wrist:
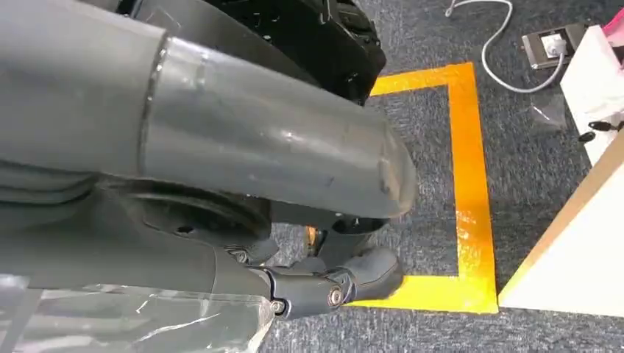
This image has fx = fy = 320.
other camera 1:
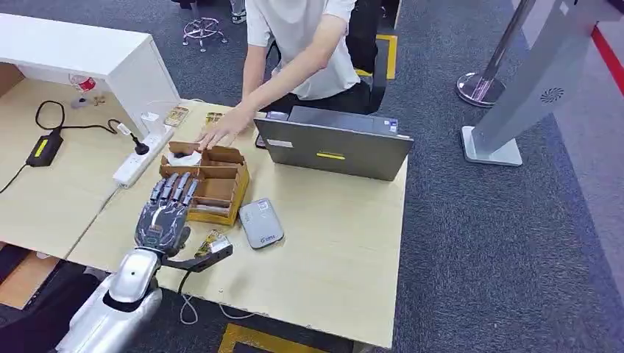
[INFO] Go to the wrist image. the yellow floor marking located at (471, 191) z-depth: 730 mm.
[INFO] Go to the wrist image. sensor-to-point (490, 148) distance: 762 mm.
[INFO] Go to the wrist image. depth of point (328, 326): 709 mm.
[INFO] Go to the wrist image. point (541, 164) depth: 701 mm.
